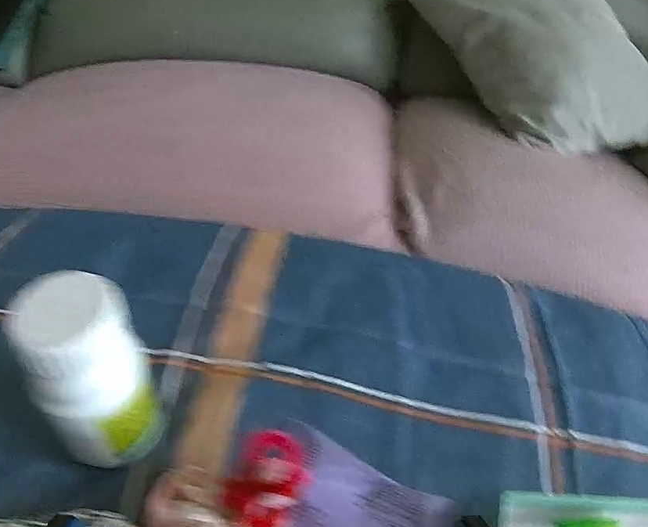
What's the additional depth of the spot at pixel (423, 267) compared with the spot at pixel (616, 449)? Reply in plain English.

About 11.7 cm.

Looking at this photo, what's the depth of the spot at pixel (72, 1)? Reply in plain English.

It's roughly 82.9 cm from the lens.

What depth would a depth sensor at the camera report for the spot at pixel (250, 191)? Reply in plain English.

Around 46.8 cm.

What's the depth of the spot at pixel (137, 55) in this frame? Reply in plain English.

It's about 83.5 cm away.

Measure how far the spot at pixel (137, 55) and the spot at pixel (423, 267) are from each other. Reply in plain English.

Roughly 75.0 cm in a straight line.

